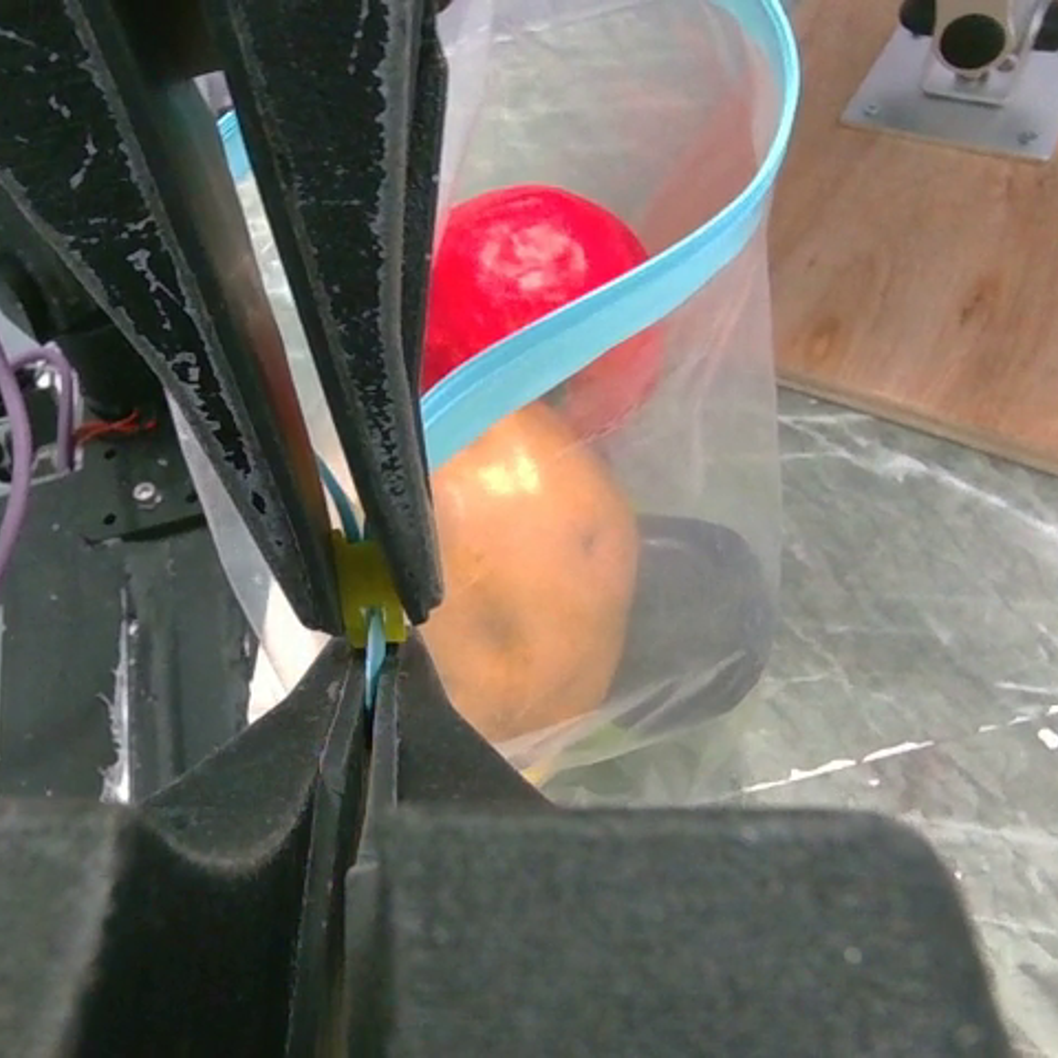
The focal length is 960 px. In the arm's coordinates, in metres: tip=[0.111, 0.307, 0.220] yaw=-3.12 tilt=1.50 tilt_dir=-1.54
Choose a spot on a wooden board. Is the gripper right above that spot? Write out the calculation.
Wooden board: at (959, 263)
Spot straight below the gripper: (379, 644)
Error right in the picture ≈ 0.221 m
Error up in the picture ≈ 0.277 m
Picture right, in the arm's axes = (cos(yaw), sin(yaw)) = (cos(-3.12), sin(-3.12)) = (-1.000, -0.022)
Picture up, in the arm's axes = (-sin(yaw), cos(yaw)) = (0.022, -1.000)
Move = error right × picture right + error up × picture up = 0.221 × (-1.000, -0.022) + 0.277 × (0.022, -1.000) = (-0.215, -0.282) m
Goal = tip + move = (0.111, 0.307) + (-0.215, -0.282) = (-0.104, 0.025) m
Length of the move = √((-0.215)² + (-0.282)²) = 0.355 m
Lined up (within 0.02 m)? 0.355 ≥ 0.02, so no
